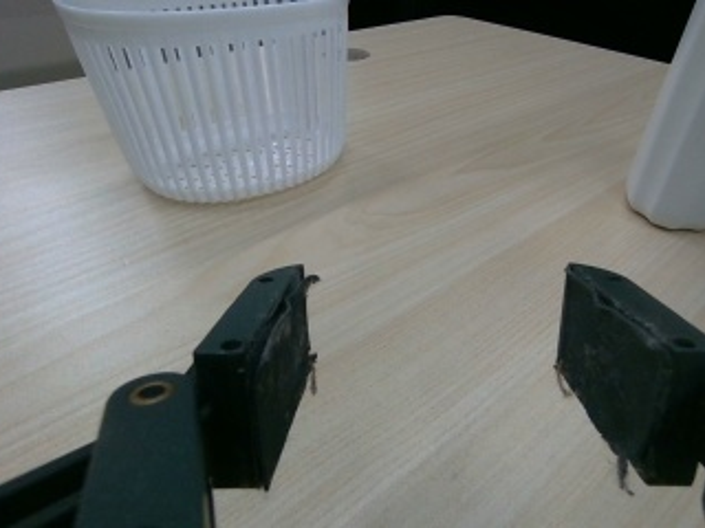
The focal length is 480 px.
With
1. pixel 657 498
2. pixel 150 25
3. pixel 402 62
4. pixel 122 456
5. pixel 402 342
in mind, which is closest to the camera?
pixel 122 456

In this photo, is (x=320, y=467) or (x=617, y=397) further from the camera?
(x=320, y=467)

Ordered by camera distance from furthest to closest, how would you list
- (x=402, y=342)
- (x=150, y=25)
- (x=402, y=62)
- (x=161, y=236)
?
(x=402, y=62) > (x=161, y=236) > (x=150, y=25) > (x=402, y=342)

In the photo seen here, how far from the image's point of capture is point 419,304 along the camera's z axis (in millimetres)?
211

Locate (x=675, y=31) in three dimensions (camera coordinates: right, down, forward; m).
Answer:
(0.673, -0.486, 0.930)

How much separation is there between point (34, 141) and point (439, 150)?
289mm

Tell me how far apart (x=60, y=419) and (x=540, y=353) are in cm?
17.5

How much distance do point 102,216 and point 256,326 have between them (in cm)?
24.0

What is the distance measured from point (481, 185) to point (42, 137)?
317 mm

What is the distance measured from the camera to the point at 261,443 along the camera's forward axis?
0.234 feet

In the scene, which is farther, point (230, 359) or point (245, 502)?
point (245, 502)

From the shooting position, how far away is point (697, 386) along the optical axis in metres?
0.062

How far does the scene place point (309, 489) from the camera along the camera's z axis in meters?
0.147

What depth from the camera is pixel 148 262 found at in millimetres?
242

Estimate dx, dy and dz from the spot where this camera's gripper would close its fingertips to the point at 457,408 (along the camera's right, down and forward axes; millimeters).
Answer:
(17, 44, 56)

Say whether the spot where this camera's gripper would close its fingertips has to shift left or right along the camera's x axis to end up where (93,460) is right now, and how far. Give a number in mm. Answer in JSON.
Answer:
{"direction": "left", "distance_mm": 49}

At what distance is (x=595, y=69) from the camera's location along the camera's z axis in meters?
0.475

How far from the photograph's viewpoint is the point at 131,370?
0.614 ft

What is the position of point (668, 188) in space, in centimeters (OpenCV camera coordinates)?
(16.1, -3.9, 22.9)

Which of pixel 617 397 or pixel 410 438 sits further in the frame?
pixel 410 438

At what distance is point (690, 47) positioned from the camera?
0.639 ft

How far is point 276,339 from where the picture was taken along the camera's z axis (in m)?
0.079

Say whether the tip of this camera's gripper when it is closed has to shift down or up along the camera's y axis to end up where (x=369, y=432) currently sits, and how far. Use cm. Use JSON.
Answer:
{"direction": "down", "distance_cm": 4.9}

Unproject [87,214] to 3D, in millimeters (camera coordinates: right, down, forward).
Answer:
(-147, -28, 281)

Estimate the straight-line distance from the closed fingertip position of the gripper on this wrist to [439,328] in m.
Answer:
0.090

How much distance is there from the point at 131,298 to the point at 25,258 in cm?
6.9

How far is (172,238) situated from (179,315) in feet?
0.206
